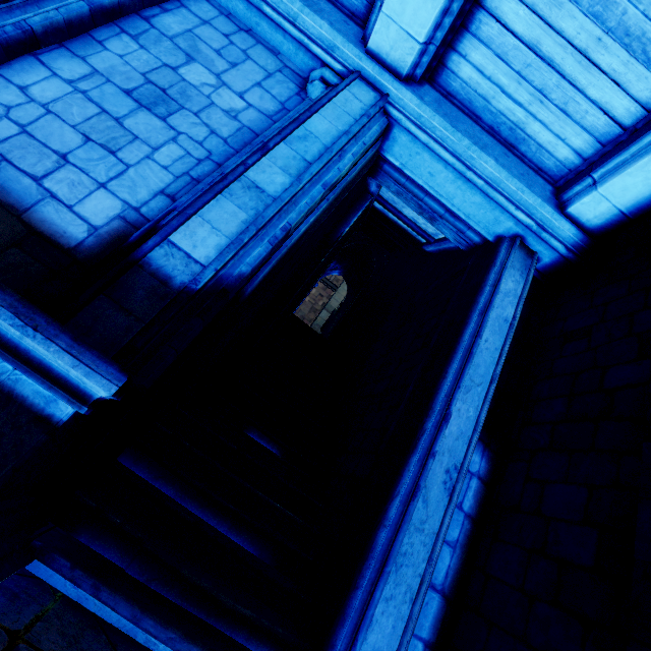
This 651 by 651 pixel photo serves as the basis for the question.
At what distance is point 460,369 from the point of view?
11.8 feet

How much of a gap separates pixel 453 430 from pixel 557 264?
3.10 metres

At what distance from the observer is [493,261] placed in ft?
14.6

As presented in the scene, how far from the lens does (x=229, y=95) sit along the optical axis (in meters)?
3.89

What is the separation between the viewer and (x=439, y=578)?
3.14 meters

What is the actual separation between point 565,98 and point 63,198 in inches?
216

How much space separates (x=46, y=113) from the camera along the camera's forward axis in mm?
3076

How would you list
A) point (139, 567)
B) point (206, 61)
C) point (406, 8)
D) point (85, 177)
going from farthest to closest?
1. point (206, 61)
2. point (406, 8)
3. point (85, 177)
4. point (139, 567)

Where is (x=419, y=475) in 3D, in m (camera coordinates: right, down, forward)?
(0.88, 1.40, 3.03)

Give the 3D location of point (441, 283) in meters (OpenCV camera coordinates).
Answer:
(2.08, -0.76, 5.82)

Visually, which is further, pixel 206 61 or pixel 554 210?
pixel 554 210

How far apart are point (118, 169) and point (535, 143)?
16.5ft

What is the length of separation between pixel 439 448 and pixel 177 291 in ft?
9.07

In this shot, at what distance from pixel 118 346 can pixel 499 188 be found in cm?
472

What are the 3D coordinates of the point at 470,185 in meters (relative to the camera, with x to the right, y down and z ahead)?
(1.97, -1.91, 4.43)

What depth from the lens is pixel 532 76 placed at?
3.87 meters

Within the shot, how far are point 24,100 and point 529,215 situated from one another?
18.9ft

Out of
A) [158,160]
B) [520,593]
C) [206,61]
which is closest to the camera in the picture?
[520,593]

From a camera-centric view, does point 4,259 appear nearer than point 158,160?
Yes

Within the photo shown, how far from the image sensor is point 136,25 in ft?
12.4

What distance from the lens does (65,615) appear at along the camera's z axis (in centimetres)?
186

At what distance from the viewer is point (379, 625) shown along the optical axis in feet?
8.21

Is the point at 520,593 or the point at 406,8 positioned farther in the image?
the point at 406,8
